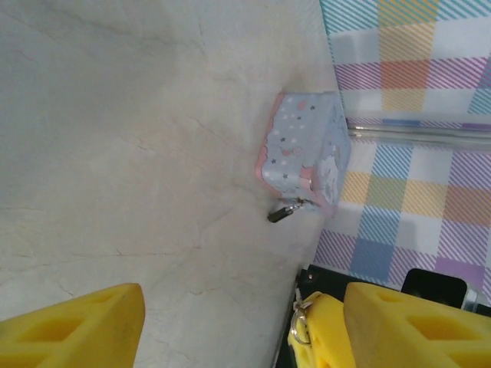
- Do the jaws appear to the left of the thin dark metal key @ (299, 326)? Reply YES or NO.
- YES
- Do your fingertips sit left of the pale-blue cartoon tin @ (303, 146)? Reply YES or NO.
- YES
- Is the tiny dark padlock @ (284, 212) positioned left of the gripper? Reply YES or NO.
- NO
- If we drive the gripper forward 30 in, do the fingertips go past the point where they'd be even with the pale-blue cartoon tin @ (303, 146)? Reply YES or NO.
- YES
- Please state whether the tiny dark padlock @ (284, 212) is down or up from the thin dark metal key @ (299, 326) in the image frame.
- up
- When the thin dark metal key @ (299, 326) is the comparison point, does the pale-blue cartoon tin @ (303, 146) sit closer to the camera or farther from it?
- farther
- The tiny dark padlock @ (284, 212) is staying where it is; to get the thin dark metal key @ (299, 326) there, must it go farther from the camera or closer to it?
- farther
